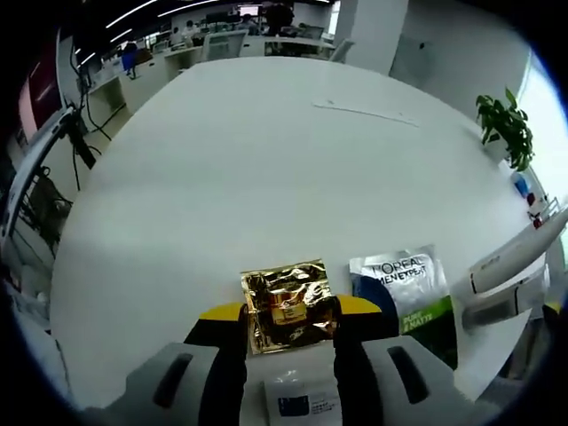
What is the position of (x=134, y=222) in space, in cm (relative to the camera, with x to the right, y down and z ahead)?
(-17.6, 1.2, 16.2)

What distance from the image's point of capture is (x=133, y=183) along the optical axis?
0.631 feet

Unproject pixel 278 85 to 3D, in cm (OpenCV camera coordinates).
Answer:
(-2.3, -30.6, 37.9)

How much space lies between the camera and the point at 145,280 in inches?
5.15

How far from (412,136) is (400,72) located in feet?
10.694

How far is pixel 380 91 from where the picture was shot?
0.458m

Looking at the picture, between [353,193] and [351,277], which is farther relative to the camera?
[353,193]

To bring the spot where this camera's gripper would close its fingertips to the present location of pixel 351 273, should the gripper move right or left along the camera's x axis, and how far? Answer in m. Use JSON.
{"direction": "right", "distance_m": 0.058}

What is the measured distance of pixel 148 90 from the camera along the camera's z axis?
147.2 cm

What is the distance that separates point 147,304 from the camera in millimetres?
119

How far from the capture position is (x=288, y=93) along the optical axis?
1.149 ft

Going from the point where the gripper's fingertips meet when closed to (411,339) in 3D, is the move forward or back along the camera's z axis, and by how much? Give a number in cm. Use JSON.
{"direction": "back", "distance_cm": 7.5}

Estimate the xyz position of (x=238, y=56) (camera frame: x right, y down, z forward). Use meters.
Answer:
(-0.451, -1.420, 1.223)

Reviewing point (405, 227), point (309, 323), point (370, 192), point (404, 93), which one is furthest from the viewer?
point (404, 93)

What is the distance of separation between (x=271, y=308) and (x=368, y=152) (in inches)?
9.57

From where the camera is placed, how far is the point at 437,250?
167 mm

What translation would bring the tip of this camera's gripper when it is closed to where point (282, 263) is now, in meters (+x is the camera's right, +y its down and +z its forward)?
(-0.002, -0.007, 0.030)

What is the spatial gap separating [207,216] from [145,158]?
0.560 feet

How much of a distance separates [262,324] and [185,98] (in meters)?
0.479

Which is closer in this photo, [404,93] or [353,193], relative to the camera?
[353,193]

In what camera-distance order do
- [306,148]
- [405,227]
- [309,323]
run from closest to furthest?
1. [309,323]
2. [405,227]
3. [306,148]

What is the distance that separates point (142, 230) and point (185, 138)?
158 millimetres

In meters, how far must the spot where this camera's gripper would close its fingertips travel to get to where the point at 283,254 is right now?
0.037

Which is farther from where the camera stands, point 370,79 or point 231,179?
point 370,79

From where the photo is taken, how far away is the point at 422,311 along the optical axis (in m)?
0.124

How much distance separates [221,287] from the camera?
13.9 centimetres
